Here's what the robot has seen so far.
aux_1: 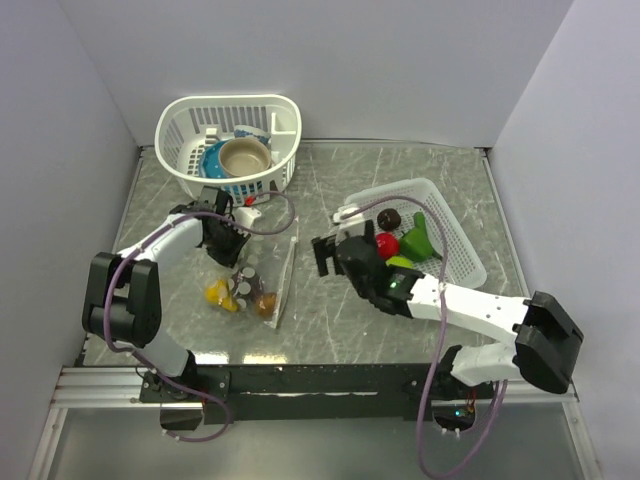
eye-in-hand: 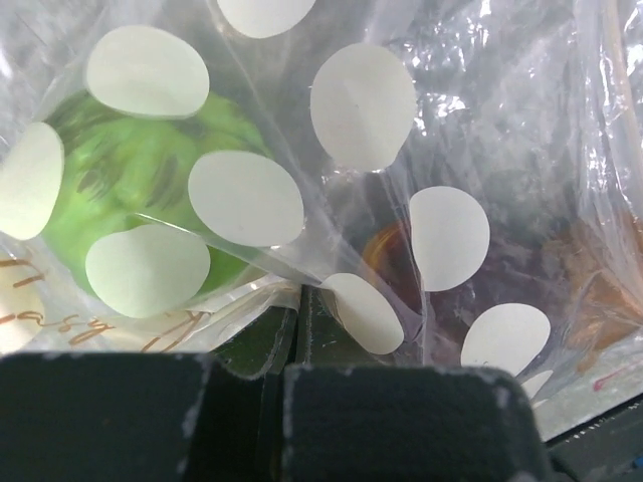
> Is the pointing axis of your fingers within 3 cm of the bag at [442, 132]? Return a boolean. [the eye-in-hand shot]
False
